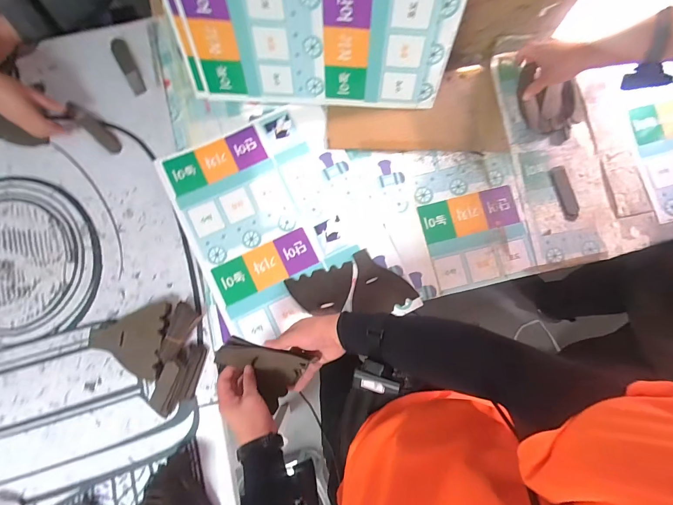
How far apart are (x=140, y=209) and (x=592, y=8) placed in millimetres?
1251

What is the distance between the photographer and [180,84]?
0.74 m

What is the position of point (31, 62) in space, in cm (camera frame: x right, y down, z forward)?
(-68.8, -42.9, 72.8)

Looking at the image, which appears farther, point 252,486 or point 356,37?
point 356,37

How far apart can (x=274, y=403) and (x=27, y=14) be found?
990mm

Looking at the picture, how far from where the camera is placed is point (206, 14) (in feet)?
1.96

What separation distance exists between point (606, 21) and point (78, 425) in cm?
160.1

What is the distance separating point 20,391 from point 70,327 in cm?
15.3

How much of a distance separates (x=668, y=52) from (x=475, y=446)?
753 mm

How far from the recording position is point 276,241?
2.291 feet

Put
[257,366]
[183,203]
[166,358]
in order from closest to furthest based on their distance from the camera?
[257,366], [166,358], [183,203]

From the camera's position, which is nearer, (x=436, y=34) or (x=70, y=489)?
(x=436, y=34)

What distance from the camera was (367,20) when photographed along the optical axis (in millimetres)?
585

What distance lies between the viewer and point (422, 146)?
743mm

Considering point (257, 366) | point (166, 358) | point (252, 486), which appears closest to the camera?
point (252, 486)

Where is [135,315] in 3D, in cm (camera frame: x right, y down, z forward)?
(-40.9, 12.8, 65.6)

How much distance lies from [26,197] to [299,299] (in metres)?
0.64

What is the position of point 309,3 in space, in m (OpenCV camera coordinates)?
(-0.048, -0.441, 0.572)

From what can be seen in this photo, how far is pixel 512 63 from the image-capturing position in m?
0.75

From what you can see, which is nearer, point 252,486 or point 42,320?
point 252,486

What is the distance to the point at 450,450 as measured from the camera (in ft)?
1.12

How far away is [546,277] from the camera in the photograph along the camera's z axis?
142.0 cm

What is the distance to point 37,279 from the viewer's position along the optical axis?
696 millimetres
